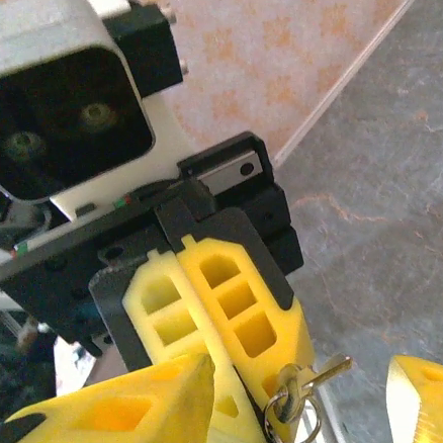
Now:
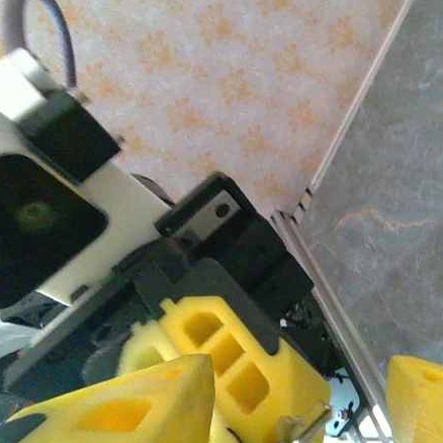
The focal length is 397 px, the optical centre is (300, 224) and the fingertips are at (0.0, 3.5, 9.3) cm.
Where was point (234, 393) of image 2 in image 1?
[241, 337]
